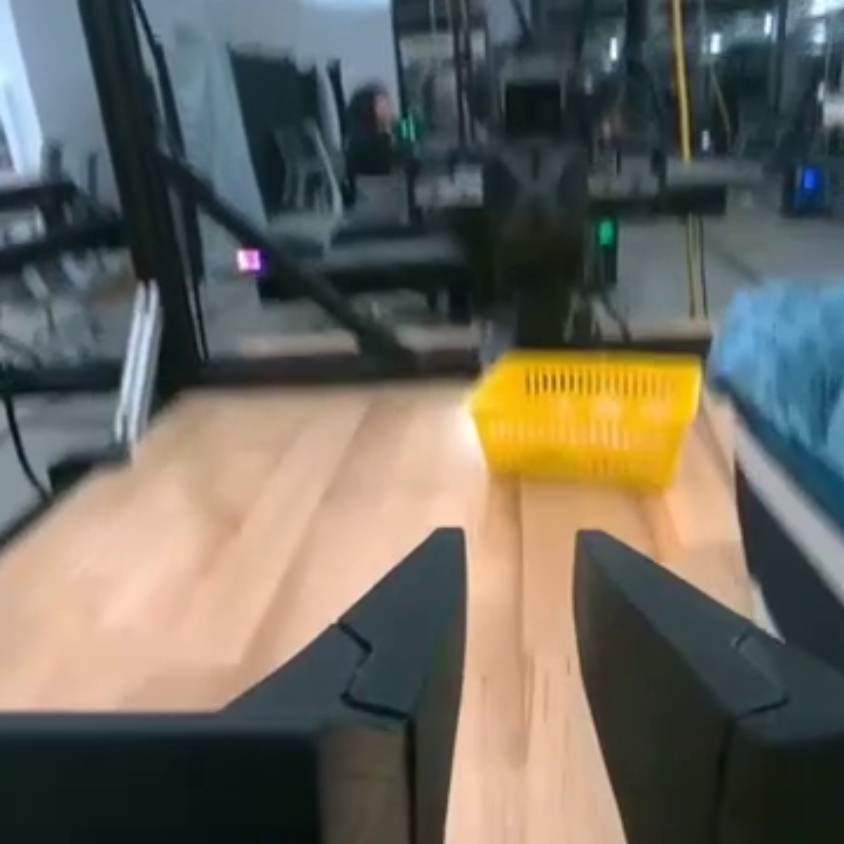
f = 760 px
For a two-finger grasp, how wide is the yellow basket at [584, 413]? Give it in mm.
Something like 145 mm.
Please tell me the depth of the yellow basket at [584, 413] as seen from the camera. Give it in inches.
19.6 in from the camera.
